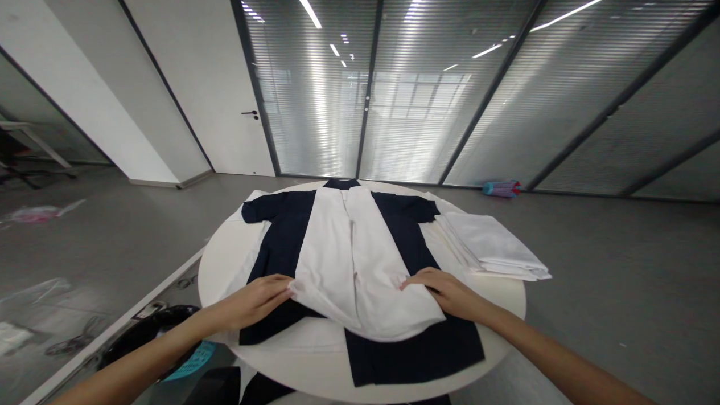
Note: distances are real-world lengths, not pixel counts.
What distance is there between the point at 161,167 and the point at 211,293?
259.6 cm

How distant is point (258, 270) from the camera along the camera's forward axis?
14.68 inches

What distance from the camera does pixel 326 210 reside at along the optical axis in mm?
589

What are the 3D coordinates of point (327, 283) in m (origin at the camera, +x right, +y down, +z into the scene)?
(-0.065, 0.212, 0.349)

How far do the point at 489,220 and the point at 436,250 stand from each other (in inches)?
7.86

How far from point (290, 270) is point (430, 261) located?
33.0 centimetres

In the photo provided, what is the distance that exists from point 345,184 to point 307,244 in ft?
1.252

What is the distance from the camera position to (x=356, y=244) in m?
0.451

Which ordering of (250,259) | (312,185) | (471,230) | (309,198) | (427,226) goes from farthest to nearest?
(312,185) > (309,198) > (427,226) > (471,230) > (250,259)

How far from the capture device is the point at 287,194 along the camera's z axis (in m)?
0.667

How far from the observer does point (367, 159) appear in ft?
15.077

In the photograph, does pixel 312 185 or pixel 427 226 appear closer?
pixel 427 226

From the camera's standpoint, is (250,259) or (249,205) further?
(249,205)

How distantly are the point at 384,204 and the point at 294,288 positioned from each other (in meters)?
0.464

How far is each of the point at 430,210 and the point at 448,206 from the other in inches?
4.12

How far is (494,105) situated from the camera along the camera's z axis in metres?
2.507

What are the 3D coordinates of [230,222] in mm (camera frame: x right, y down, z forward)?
(-399, 81, 516)

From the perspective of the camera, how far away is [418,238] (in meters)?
0.525

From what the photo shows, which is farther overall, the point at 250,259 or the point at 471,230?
the point at 471,230

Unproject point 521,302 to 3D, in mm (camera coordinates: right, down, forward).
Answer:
(306, 253, 381)

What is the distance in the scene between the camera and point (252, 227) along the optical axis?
501 millimetres

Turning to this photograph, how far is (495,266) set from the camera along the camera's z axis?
404 mm

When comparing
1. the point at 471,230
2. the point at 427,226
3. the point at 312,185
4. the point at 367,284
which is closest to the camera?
the point at 367,284
